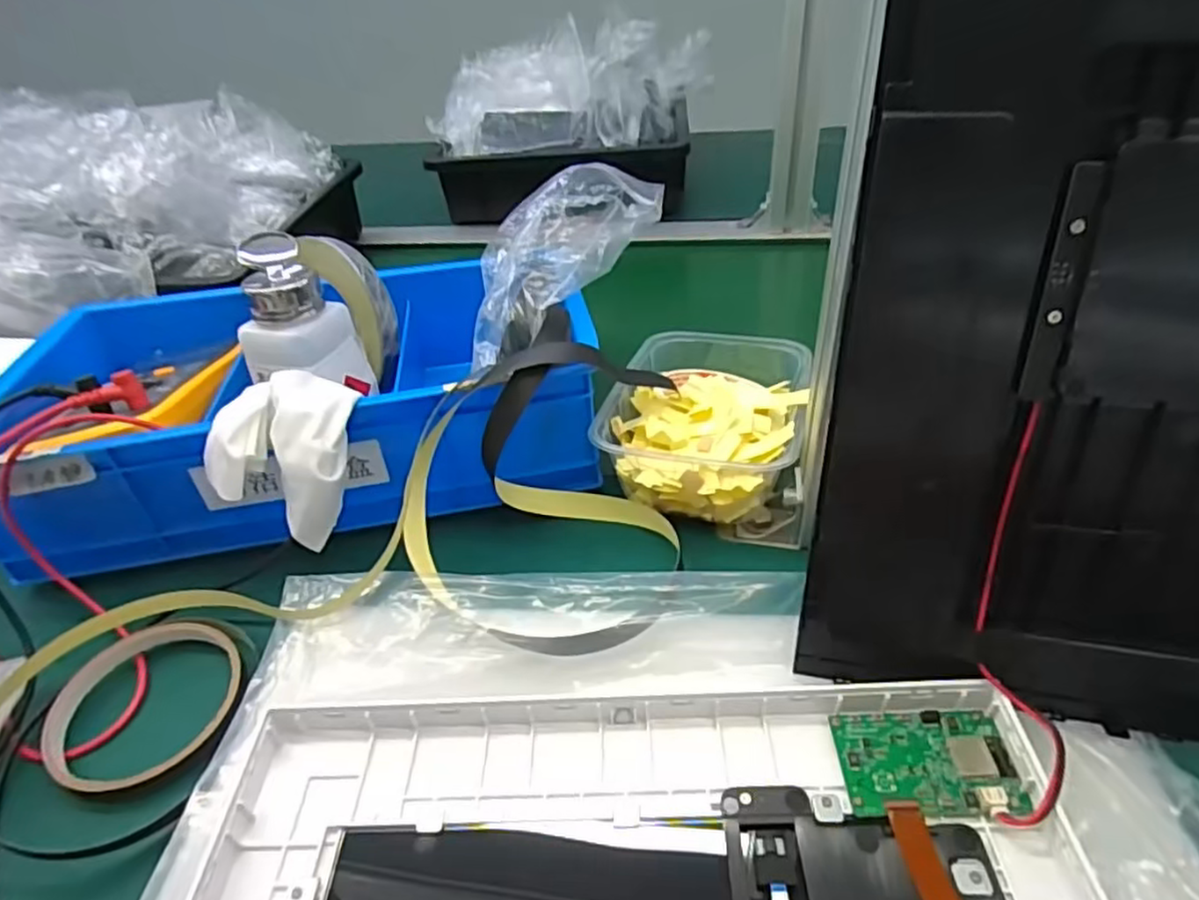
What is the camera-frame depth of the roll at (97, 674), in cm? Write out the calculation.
Edge pixels: (42, 764), (239, 650)
Physical span parallel to the image plane ≈ 10.7 cm
Apparent span = √((239 - 42)² + (764 - 650)²) = 228 px
Focal length ≈ 700 px
Distance from the camera = focal length × physical span / apparent span = 700 × 10.7 / 228 = 32.9 cm
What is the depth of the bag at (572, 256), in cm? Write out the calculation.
Edge pixels: (472, 351), (663, 185)
Physical span parallel to the image plane ≈ 16.1 cm
Apparent span = √((663 - 472)² + (351 - 185)²) = 253 px
Distance from the camera = focal length × physical span / apparent span = 700 × 16.1 / 253 = 44.5 cm
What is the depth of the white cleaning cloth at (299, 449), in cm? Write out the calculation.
Edge pixels: (349, 387), (292, 539)
Physical span parallel to the image plane ≈ 8.4 cm
Apparent span = √((349 - 292)² + (539 - 387)²) = 162 px
Distance from the camera = focal length × physical span / apparent span = 700 × 8.4 / 162 = 36.3 cm
